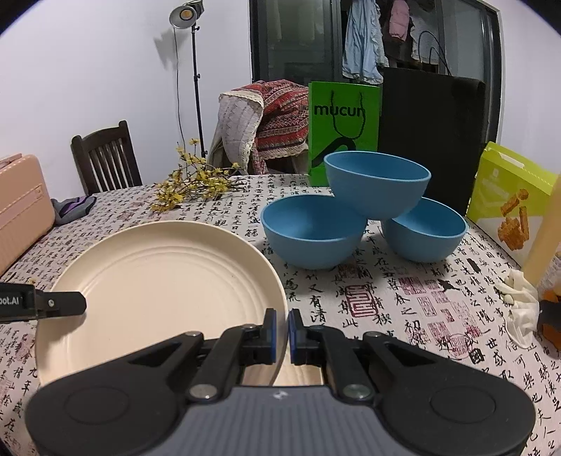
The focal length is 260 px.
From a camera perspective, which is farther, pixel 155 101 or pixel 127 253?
pixel 155 101

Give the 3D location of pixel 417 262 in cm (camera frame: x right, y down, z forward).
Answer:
(21.8, 1.5, 37.9)

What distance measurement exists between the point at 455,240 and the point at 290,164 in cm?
110.1

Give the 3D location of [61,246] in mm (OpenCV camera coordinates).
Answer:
(-529, -17, 461)

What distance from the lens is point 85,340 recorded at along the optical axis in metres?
0.14

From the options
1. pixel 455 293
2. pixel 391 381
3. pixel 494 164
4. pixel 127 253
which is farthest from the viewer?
pixel 494 164

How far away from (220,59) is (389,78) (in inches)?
60.72

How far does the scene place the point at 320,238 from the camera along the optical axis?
430 mm

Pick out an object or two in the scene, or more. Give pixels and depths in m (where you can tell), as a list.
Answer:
- cream plate (165, 284): 0.188 m
- yellow-green snack box (508, 200)
- green paper bag (344, 130): 0.576 m
- black bag (431, 140): 0.494 m
- white glove (521, 302)

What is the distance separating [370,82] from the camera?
2.10 m

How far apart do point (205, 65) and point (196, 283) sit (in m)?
1.89

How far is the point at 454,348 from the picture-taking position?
241 millimetres

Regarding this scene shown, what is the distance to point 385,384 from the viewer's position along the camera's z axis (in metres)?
0.06

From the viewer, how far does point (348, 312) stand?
0.30 meters

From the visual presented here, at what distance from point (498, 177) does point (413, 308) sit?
376 mm

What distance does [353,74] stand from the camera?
6.932 ft

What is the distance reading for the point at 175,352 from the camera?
0.239 feet

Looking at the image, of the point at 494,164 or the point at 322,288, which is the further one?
the point at 494,164
